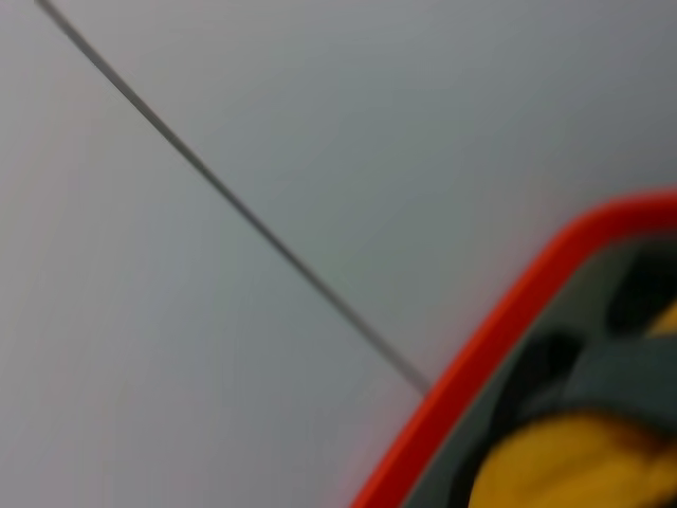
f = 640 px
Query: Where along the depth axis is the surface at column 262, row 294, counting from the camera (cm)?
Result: 30.4
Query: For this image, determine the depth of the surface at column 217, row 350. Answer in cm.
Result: 30.0
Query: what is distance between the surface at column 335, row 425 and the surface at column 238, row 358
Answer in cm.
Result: 6.1
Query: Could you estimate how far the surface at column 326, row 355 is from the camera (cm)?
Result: 31.6
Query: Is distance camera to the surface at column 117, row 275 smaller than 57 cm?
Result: yep
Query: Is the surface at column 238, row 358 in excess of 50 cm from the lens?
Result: nope
